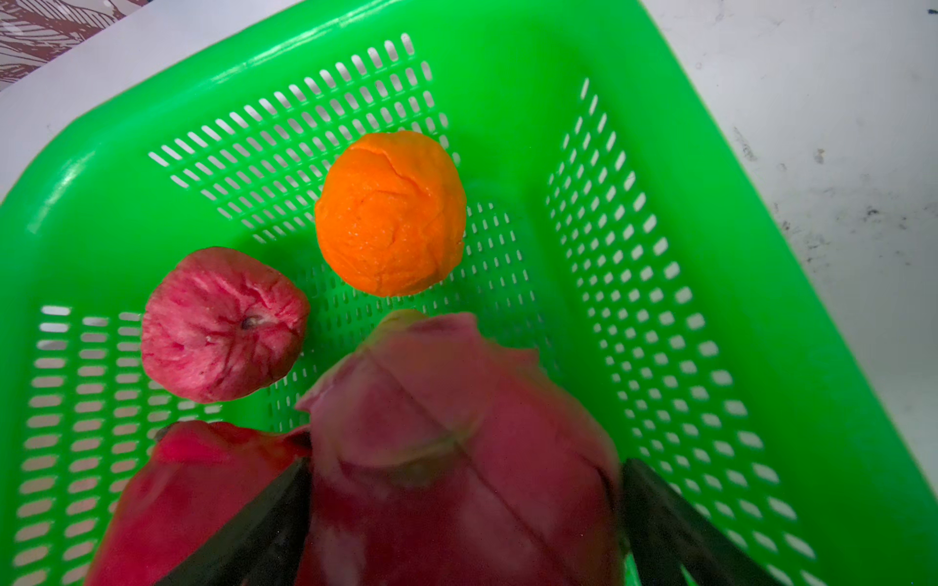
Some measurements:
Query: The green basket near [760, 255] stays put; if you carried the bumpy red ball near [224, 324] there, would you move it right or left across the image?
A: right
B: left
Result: A
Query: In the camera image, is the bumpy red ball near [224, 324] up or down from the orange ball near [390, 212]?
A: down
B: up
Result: A
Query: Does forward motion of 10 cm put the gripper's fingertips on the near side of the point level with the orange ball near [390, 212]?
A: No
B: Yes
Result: A
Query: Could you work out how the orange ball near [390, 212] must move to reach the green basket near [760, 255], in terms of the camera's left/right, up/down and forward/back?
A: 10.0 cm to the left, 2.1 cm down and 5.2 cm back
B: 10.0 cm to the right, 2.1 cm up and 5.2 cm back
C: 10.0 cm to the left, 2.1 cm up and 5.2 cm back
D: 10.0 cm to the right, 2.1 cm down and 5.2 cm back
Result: D
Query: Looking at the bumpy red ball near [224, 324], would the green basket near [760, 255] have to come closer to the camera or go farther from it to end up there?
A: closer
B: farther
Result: B
